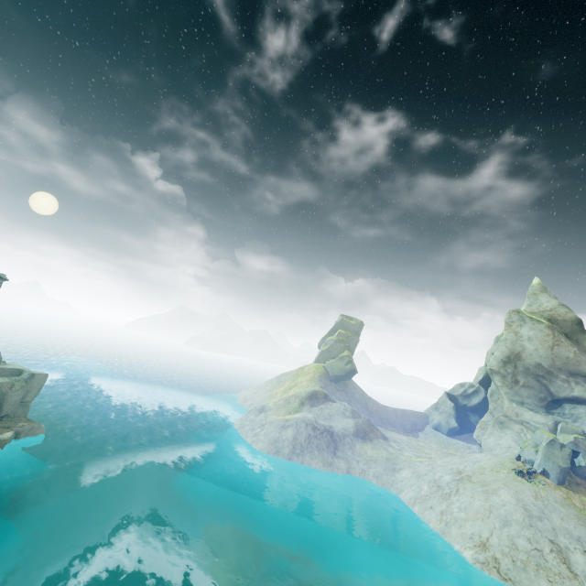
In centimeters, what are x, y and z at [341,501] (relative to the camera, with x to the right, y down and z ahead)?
(545, 2319, 3262)

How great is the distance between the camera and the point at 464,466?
3325cm

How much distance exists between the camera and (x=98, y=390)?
74188 millimetres

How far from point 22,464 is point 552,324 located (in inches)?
2653

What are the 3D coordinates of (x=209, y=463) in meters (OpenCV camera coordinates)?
(-10.95, 22.31, 38.28)

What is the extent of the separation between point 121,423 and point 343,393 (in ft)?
154

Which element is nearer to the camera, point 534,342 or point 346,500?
point 346,500

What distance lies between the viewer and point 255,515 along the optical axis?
30547 millimetres

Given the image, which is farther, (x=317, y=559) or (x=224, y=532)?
(x=224, y=532)

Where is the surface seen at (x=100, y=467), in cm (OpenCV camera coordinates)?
(-2516, 2277, 3825)

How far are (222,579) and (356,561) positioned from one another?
11.6m

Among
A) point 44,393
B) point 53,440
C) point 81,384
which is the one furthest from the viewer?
point 81,384

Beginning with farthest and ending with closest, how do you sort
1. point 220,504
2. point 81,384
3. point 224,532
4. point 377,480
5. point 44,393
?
point 81,384 → point 44,393 → point 377,480 → point 220,504 → point 224,532

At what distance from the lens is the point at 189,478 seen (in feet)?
113

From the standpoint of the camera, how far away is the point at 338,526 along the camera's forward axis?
29094mm

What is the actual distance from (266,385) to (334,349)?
62.6 feet

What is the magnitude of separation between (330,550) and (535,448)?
945 inches

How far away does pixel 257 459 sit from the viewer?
37656mm

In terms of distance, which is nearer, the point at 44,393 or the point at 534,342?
the point at 534,342

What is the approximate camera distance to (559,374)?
39.3 meters

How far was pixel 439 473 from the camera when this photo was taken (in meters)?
33.4

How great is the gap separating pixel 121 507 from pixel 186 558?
1162 cm

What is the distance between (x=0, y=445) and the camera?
25.6 meters
